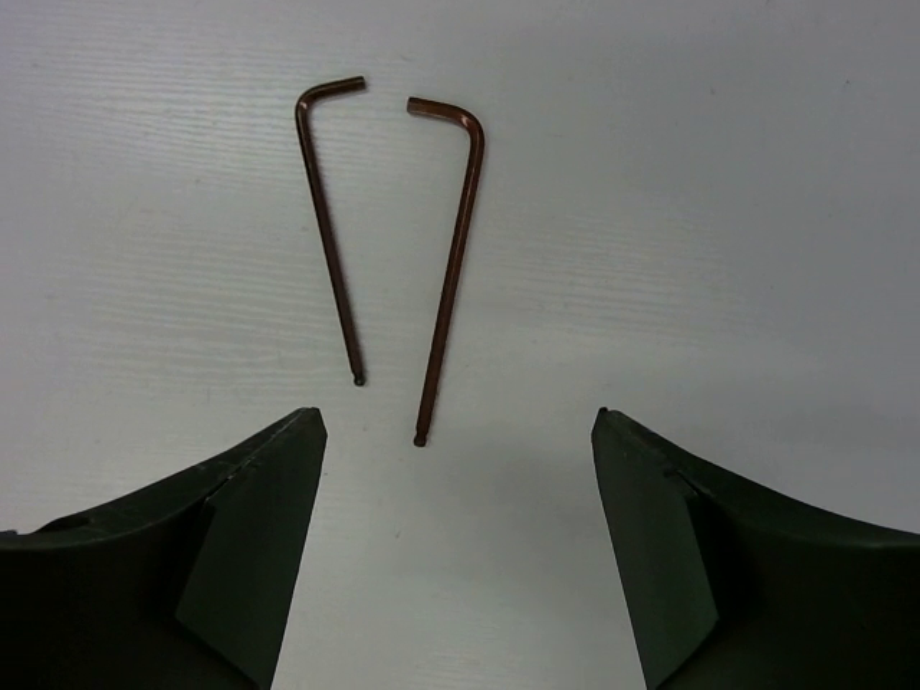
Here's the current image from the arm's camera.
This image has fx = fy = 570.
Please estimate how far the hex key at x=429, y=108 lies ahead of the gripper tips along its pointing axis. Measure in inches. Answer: 5.5
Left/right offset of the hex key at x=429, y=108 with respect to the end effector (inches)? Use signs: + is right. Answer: -0.5
